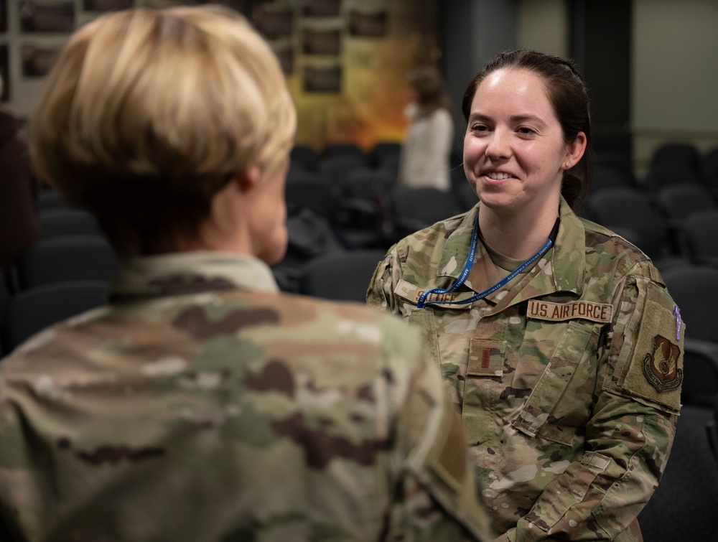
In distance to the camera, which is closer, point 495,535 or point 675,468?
point 495,535

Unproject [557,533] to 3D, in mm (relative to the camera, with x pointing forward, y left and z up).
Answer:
(1414, -338, -447)

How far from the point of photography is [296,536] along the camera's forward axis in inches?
29.4

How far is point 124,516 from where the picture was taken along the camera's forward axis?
0.76 metres

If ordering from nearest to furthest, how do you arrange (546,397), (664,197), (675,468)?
(546,397)
(675,468)
(664,197)

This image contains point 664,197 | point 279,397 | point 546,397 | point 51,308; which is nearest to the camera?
point 279,397

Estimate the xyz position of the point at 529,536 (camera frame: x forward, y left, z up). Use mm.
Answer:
(1404, -288, -449)

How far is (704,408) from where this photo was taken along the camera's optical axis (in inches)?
124

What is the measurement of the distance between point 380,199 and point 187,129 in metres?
5.13

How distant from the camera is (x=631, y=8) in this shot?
9.62m

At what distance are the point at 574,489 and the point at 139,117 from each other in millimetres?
1029

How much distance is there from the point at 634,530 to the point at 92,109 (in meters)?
1.23

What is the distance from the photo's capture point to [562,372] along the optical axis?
56.7 inches

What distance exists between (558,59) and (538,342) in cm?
53

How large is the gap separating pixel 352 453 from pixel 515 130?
36.2 inches

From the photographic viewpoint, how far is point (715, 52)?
9.18m

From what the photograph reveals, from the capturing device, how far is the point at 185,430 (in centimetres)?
73

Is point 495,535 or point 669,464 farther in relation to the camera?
point 669,464

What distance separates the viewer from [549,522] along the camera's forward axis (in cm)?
141

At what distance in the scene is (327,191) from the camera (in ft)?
20.9

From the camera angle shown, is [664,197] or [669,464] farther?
[664,197]

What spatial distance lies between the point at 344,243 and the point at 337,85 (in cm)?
635

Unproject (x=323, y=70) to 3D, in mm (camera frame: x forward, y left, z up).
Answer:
(10477, 448, 2525)
